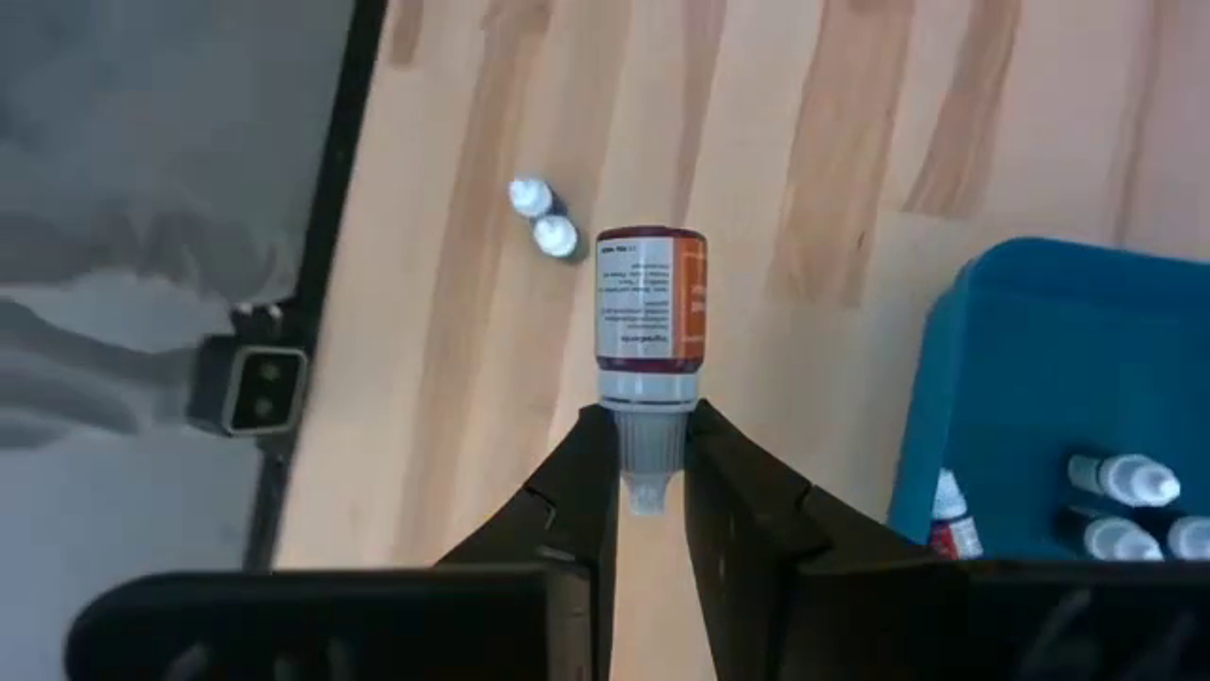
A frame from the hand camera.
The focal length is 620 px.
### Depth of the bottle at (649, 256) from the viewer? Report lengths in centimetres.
About 10 cm.

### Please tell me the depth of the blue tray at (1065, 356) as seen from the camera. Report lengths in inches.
About 10 in.

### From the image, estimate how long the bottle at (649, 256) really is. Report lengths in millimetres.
About 48 mm.

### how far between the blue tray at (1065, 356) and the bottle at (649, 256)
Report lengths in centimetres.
About 25 cm.

